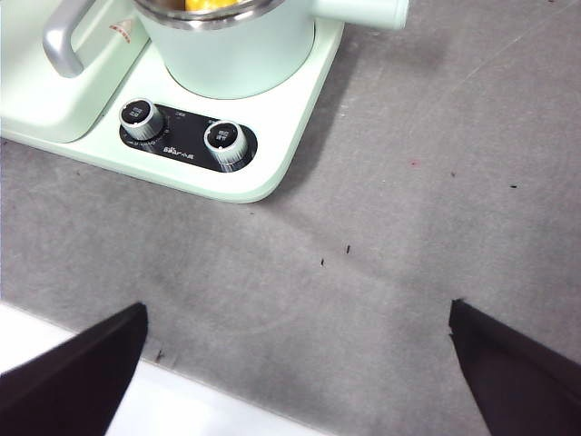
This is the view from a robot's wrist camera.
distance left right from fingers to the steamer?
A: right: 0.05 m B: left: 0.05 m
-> B: left: 0.05 m
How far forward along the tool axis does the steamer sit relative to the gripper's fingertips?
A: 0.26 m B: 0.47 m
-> A: 0.26 m
